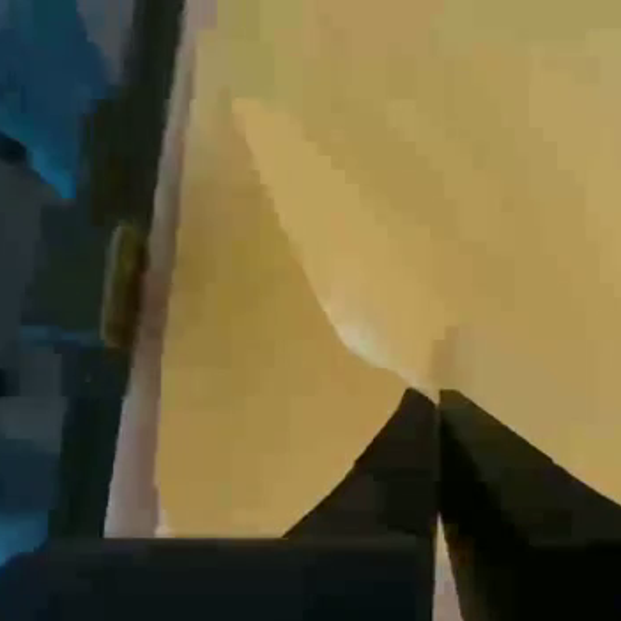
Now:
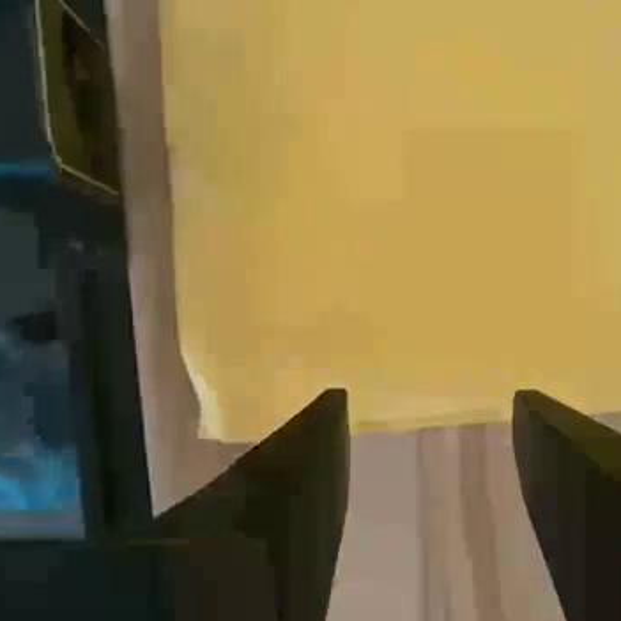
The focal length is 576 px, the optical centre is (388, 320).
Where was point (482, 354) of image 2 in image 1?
hidden
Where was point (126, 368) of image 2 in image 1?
[104, 476]
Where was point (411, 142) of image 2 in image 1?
[362, 332]
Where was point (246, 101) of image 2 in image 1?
[243, 283]
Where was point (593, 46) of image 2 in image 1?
[509, 281]
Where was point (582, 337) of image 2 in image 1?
hidden
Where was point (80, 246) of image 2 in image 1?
[89, 379]
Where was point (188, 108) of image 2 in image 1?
[198, 282]
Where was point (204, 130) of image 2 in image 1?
[207, 299]
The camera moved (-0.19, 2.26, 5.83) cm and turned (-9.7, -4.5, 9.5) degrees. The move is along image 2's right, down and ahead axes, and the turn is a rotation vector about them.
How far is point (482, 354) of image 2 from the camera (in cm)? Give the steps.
Match in image 1: hidden, so can't triangulate
Depth by eye ≈ 20.0 cm
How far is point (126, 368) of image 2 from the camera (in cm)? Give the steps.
Match in image 1: (104, 476)
Lens distortion: small
Corrected for the turn = (104, 476) rotated by (9.7, 4.5, -9.5) degrees = (187, 410)
Disparity in x = 187 - 126 = 61 px
Pixels from centre = 187 - 388 = -201 px
Depth = (focal length × move right - pixels from centre × move ahead) / disparity = (576 × (-0.19) - (-201) × 5.83) / 61 = (-109.44 - (-1171.83)) / 61 = 1062.39 / 61 = 17.4 cm
